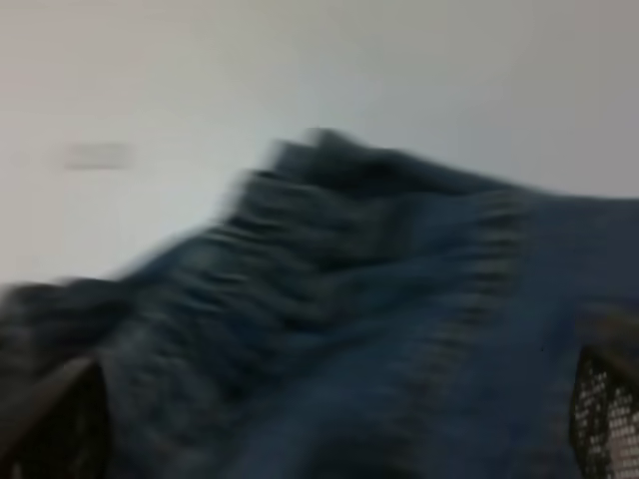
Prompt: How much distance separates the camera from pixel (217, 161)?
(a) 15.5cm (b) 24.7cm
Response: b

Prompt: how far away is pixel (129, 75) from the camera in this shot
(a) 26.3cm (b) 41.3cm
Response: a

Prompt: Who's farther from the camera here, pixel (563, 58) or pixel (122, 32)?
(a) pixel (563, 58) (b) pixel (122, 32)
Response: b

